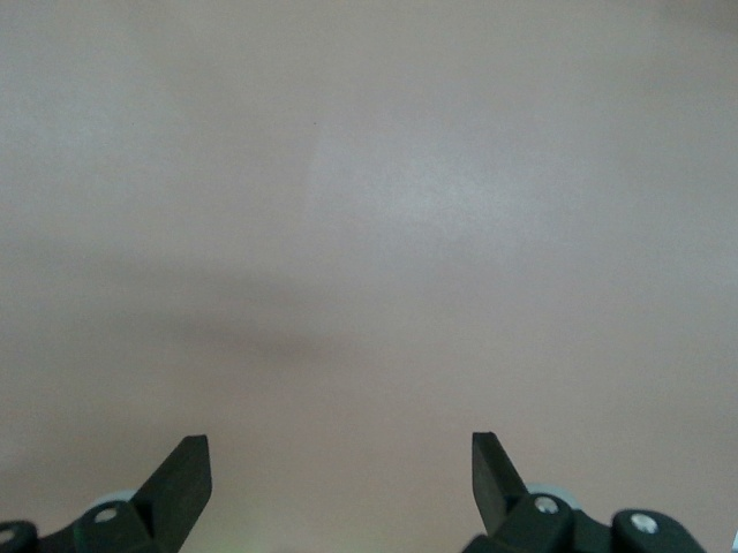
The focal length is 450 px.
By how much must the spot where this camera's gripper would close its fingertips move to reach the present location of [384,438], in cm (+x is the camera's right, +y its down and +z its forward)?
(3.0, 17.9, 50.0)

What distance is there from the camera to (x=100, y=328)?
24.93 inches

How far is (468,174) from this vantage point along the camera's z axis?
0.625 m

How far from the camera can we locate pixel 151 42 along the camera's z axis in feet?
1.946

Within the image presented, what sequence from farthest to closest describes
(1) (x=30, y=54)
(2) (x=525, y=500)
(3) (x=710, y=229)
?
(3) (x=710, y=229), (1) (x=30, y=54), (2) (x=525, y=500)

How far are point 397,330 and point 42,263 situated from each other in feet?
1.672

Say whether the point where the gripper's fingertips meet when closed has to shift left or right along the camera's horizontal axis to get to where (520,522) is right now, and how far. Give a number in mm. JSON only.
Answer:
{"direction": "right", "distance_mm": 46}

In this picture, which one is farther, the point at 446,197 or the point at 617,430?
the point at 617,430

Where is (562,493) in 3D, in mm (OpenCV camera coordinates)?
(291, 330, 677)

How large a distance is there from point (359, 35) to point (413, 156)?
17.7 cm

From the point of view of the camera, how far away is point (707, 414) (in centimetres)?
67.5

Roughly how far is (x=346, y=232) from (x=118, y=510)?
1.752 ft

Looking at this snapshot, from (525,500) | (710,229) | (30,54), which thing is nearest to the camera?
(525,500)

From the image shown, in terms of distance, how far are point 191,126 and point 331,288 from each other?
0.294 meters

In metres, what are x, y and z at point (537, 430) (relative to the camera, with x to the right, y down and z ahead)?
(0.250, 0.230, 0.670)

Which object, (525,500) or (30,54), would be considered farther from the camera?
(30,54)

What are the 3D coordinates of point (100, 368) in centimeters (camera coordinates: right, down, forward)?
(-39.1, 13.0, 63.9)

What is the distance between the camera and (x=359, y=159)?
2.027 ft

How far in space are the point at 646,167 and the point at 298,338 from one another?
0.554 m

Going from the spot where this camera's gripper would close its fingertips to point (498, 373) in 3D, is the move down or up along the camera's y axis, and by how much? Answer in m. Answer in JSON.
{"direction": "down", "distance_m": 0.082}

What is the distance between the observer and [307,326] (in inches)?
25.27

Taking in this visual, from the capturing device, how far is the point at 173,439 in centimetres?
65.4

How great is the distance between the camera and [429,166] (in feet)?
2.041

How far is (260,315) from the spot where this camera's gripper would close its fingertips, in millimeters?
497

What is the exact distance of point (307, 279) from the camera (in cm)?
63.4

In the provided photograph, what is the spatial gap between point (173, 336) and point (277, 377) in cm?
15.9
